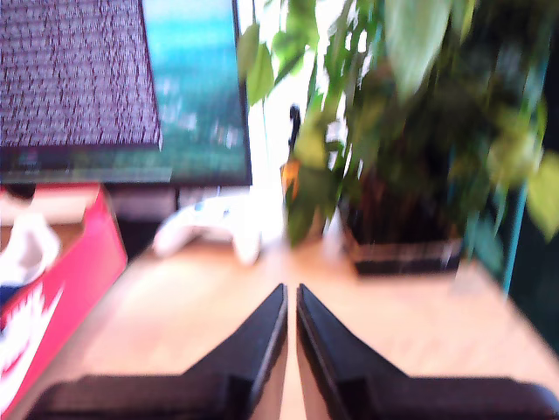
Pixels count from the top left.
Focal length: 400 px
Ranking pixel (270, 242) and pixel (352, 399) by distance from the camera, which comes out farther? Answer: Pixel (270, 242).
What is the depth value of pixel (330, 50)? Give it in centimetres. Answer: ~51.5 cm.
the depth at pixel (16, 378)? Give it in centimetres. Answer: ~32.8 cm.
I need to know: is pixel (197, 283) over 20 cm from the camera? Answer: Yes.
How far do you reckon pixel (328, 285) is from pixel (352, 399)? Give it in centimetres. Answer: ~41.6 cm.
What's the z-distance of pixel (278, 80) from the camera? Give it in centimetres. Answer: ~50.2 cm.
